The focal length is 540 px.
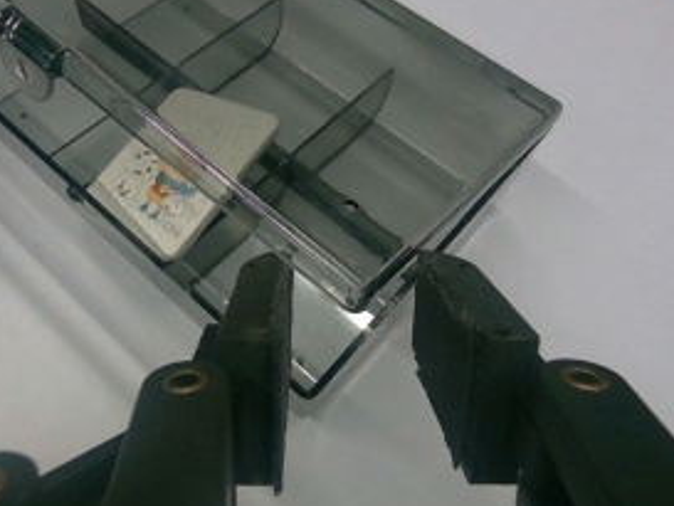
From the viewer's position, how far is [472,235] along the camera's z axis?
0.690ft

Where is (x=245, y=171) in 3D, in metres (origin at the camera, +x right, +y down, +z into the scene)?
(-0.029, -0.026, 0.168)

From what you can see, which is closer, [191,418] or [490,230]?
[191,418]

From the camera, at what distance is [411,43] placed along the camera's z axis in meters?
0.20

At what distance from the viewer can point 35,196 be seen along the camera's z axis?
19.7 centimetres

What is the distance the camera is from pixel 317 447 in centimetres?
16.8

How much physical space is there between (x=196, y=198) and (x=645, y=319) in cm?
16.7

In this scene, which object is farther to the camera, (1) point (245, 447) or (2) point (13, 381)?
(2) point (13, 381)

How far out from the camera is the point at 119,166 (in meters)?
0.19

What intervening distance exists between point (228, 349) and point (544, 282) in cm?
16.1

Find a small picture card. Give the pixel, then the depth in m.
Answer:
(181, 171), 0.167 m

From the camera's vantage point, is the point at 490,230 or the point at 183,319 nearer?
the point at 183,319

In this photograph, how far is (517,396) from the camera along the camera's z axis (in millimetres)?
75

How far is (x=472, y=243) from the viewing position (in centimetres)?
20.9

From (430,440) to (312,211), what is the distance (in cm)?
9.1

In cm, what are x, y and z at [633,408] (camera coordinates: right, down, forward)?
(3.5, 1.8, 6.5)

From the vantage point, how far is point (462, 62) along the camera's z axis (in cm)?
18.8

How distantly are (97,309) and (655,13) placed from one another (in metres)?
0.30
